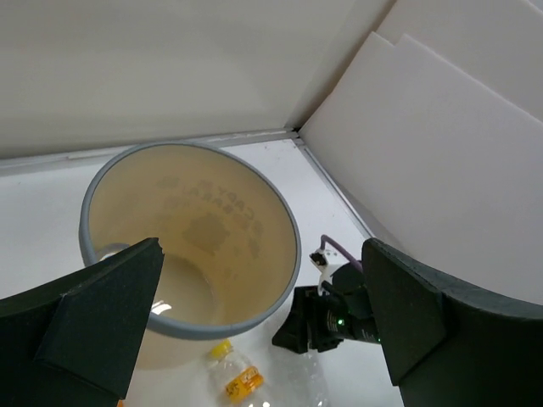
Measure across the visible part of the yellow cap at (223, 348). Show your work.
Actual size: about 3.5 cm
Edge pixels: (211, 356), (230, 344)
Apparent size = sqrt((230 - 211)^2 + (356 - 344)^2) = 22 px
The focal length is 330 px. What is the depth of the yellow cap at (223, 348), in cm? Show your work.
Distance = focal length * actual size / apparent size = 330 * 3.5 / 22 = 52.5 cm
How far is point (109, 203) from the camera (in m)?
0.38
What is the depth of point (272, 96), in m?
0.85
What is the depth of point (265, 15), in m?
0.64
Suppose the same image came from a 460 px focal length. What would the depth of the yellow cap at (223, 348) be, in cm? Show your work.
Distance = focal length * actual size / apparent size = 460 * 3.5 / 22 = 73.2 cm
